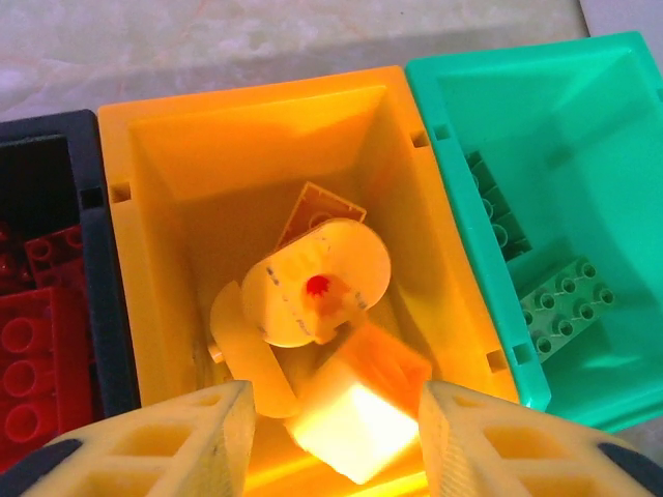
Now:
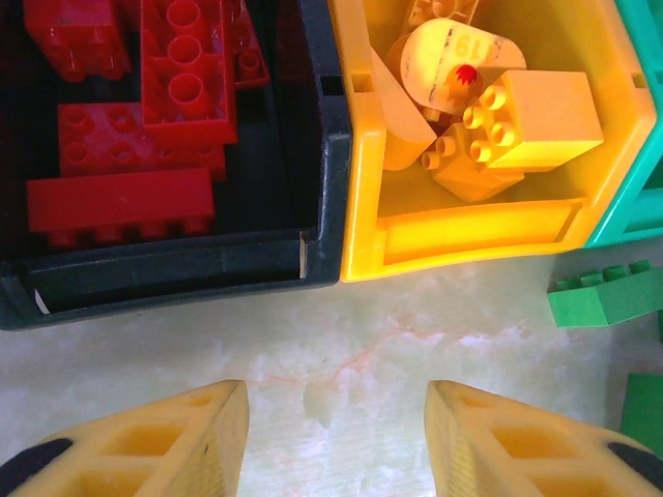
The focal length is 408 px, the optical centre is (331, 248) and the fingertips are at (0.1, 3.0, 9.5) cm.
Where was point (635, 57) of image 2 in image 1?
[491, 331]
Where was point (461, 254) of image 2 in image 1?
out of view
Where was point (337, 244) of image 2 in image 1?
out of view
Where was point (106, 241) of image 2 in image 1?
out of view
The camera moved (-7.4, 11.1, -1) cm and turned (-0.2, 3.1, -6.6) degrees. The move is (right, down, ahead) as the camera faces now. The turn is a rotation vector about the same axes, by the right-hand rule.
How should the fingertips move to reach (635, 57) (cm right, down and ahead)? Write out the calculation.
Same point in image 1: (491, 331)
Lens distortion: small
Without the rotation = (491, 331) rotated by (0.2, -3.1, 6.6) degrees = (456, 344)
Shift in y = 344 - 57 = 287 px
Pixels from centre = 344 - 248 = 96 px
Depth = (focal length * move down - pixels from centre * move ahead) / shift = (408 * 11.1 - 96 * (-1)) / 287 = (4528.8 - (-96)) / 287 = 4624.8 / 287 = 16.1 cm
Right of the camera = (x - centre x) * depth / focal length = (635 - 331) * 16.1 / 408 = 12.0 cm
Down from the camera = (y - centre y) * depth / focal length = (57 - 248) * 16.1 / 408 = -7.5 cm
Offset = (right, down, depth) - fingertips = (12.0, -7.5, 16.1) - (0.1, 3.0, 9.5) = (11.9, -10.5, 6.6) cm
Between the fingers? no
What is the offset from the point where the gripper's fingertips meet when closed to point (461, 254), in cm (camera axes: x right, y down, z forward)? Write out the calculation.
Same point in image 1: out of view, so can't triangulate
Depth by eye ≈ 17.4 cm
Right of the camera = (x - centre x) * depth / focal length = (461 - 331) * 17.4 / 408 = 5.5 cm
Down from the camera = (y - centre y) * depth / focal length = (254 - 248) * 17.4 / 408 = 0.3 cm
Offset = (right, down, depth) - fingertips = (5.5, 0.3, 17.4) - (0.1, 3.0, 9.5) = (5.4, -2.7, 7.9) cm
Between the fingers? no
